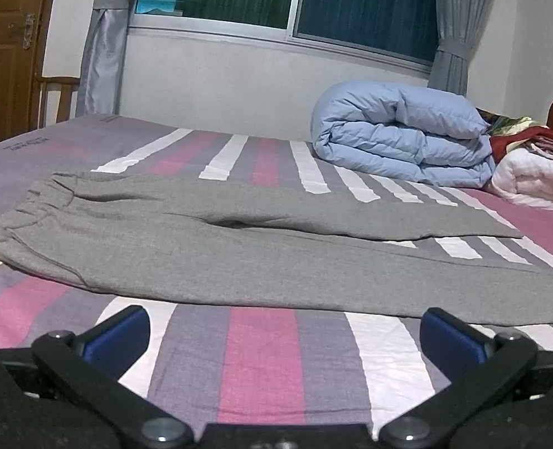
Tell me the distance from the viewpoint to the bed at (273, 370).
11.6 in.
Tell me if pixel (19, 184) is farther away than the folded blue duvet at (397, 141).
no
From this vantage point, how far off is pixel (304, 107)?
Somewhere near 76.2 in.
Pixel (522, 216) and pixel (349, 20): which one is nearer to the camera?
Pixel (522, 216), I think.
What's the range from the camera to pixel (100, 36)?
Pixel (100, 36) sits about 64.0 in away.
